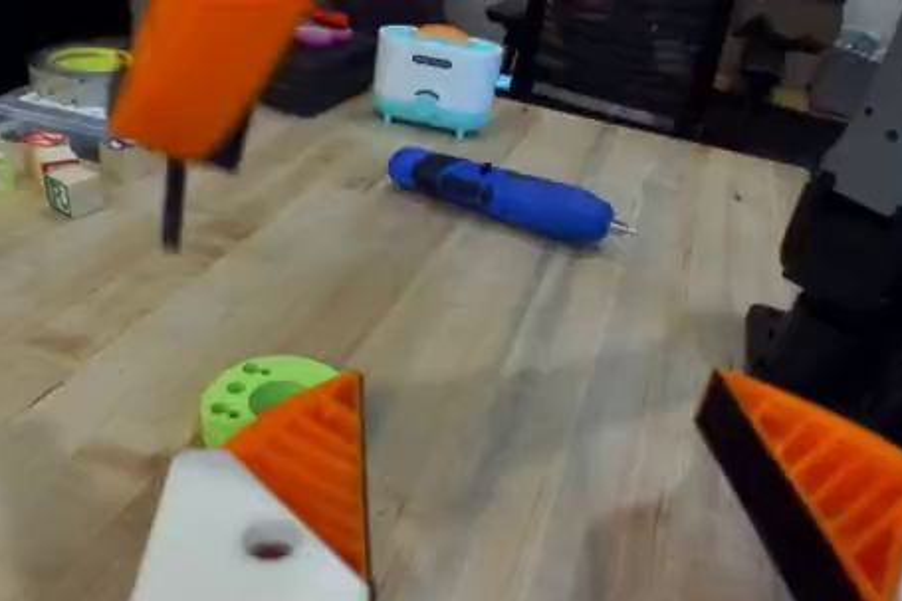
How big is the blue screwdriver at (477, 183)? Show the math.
Physical size: about 22.0 cm
Edge pixels: (393, 156), (625, 233)
Apparent size = sqrt((625 - 393)^2 + (233 - 156)^2) = 244 px
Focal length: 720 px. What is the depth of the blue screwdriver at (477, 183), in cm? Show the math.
Depth = focal length * physical size / apparent size = 720 * 22.0 / 244 = 64.9 cm
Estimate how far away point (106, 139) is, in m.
0.629
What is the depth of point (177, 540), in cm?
12.8
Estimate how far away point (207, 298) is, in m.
0.499
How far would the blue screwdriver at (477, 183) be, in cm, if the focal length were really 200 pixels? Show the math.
Depth = focal length * physical size / apparent size = 200 * 22.0 / 244 = 18.0 cm
